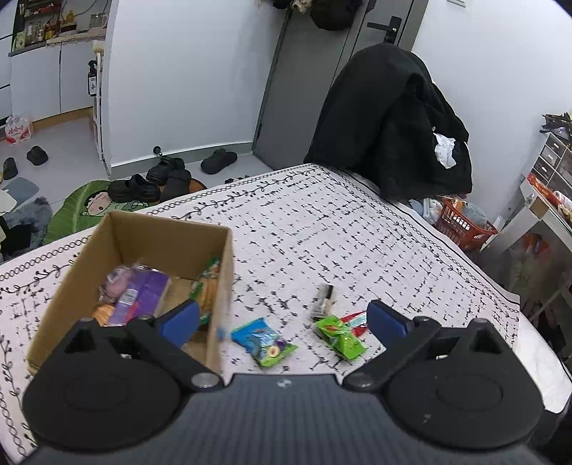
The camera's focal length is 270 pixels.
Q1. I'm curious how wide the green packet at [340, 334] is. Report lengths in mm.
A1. ~30 millimetres

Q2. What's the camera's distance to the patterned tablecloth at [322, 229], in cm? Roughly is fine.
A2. ~45 centimetres

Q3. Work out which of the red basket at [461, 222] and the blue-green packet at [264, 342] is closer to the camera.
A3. the blue-green packet

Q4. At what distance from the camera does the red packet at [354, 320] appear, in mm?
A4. ~313 millimetres

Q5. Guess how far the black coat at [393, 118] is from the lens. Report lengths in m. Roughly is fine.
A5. ~0.50 metres

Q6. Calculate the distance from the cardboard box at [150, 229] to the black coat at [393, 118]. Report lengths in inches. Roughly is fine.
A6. ~20 inches

